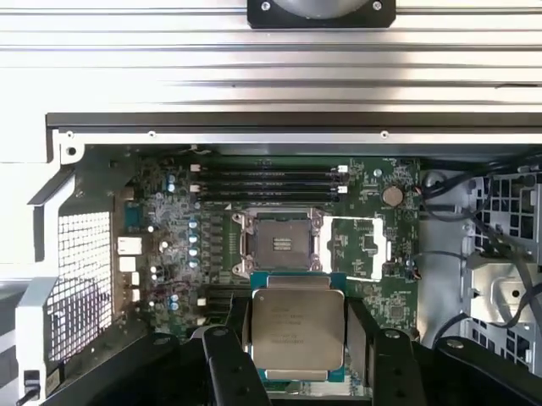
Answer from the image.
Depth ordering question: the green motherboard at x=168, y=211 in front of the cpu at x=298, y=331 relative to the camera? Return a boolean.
False
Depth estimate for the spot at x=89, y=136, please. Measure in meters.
Its depth is about 0.200 meters.
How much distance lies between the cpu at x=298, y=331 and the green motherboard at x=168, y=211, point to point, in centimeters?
23.6 centimeters or so.
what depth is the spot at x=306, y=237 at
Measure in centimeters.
It's about 34.8 centimeters away.
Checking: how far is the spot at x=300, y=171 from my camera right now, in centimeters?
Roughly 34.7 centimeters.
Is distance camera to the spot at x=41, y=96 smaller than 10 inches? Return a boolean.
True
